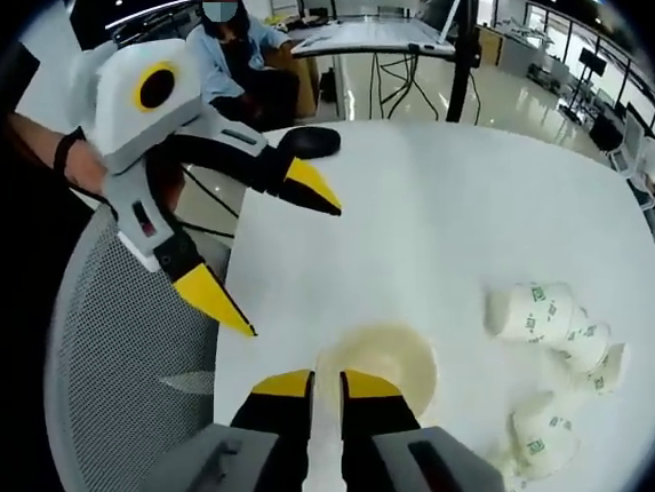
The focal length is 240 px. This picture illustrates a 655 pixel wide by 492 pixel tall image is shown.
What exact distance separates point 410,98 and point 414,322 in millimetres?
2145

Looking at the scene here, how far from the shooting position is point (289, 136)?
1.133 ft

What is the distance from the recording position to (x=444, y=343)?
0.200m

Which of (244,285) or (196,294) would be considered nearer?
(196,294)

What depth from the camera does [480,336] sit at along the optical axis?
0.197 meters

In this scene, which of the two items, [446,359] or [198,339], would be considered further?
[198,339]

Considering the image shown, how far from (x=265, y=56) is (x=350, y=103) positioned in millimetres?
869

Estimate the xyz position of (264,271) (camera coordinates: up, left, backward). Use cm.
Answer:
(-2.9, 7.1, -26.2)

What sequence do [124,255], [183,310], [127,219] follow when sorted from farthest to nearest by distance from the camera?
[183,310], [124,255], [127,219]

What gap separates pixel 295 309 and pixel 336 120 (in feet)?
5.556

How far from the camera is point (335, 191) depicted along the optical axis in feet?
1.015

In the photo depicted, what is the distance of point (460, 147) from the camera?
33.8cm

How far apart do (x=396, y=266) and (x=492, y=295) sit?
117 millimetres

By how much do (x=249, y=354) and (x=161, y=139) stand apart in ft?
0.682

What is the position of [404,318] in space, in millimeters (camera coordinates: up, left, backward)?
(-71, -75, -219)

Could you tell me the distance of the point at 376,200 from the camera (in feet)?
0.962

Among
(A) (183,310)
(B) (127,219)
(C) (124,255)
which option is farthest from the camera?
(A) (183,310)

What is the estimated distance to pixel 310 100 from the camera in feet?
4.866

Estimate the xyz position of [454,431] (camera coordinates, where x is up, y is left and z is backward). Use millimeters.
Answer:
(-177, -123, -153)

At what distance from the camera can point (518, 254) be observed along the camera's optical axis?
234 millimetres

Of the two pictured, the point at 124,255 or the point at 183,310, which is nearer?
the point at 124,255

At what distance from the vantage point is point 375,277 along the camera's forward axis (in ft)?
0.800

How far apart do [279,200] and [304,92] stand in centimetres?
149.2
